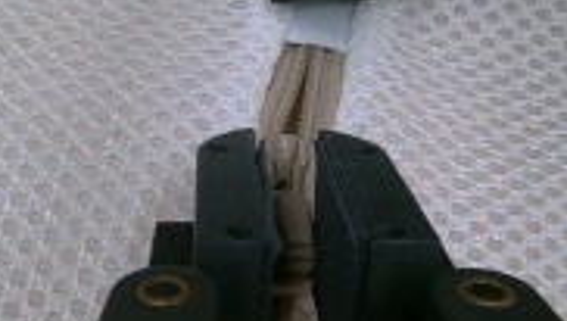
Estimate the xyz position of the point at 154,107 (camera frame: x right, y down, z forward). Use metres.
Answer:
(-0.024, -0.010, 0.126)

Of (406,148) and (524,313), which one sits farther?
(406,148)

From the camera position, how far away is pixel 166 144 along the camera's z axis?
0.407 feet

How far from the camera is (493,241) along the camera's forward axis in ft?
0.416

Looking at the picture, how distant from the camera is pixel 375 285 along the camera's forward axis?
75 mm

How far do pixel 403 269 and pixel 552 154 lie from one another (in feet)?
0.240

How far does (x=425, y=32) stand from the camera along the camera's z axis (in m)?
0.142

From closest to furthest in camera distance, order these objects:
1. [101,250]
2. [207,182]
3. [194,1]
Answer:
[207,182] → [101,250] → [194,1]

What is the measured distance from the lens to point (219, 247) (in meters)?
0.074

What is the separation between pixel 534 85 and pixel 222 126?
0.211ft

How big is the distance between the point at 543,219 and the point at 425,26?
4.5 cm

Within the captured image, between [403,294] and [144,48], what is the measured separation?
0.254 feet

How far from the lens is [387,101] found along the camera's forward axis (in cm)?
13.4

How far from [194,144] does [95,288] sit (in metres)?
0.031

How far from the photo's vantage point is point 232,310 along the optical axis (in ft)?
0.249

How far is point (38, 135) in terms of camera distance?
120mm

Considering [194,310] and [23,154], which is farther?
[23,154]

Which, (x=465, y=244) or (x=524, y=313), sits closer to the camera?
(x=524, y=313)

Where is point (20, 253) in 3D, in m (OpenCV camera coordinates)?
(-0.045, 0.016, 0.112)

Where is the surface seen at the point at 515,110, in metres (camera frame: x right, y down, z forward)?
(0.046, -0.010, 0.138)

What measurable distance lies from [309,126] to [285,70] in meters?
0.013

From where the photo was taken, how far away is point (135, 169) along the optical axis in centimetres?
12.0

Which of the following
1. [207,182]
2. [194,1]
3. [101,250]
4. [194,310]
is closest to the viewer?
[194,310]
